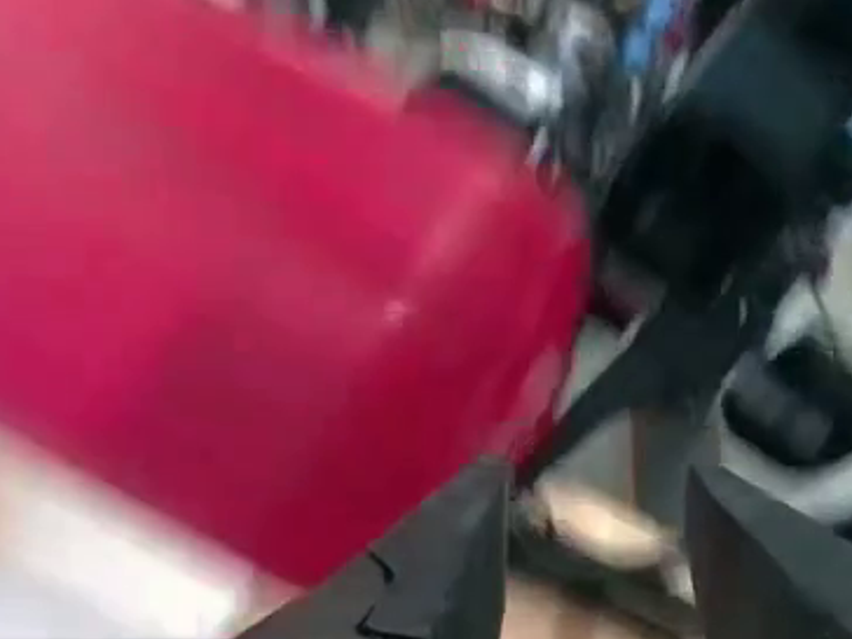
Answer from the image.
- offset from gripper axis to the case: 6.9 cm left; 2.7 cm up.
- the case offset from the gripper tips along pointing direction: 1.7 cm.
